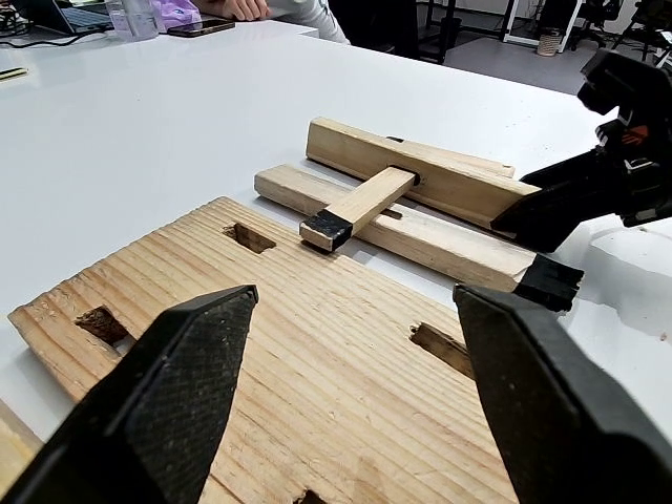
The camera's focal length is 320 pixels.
From where the picture was taken, point [324, 355] is about 148 millimetres away.
From the seat board at [314, 357] to the crossbar at [363, 201] it is 124 millimetres.
When the seat board at [314, 357] and the crossbar at [363, 201] are compared by camera distance, the farther is the crossbar.
In the depth comparison of point [594, 328] and point [391, 437], the closer one is point [391, 437].
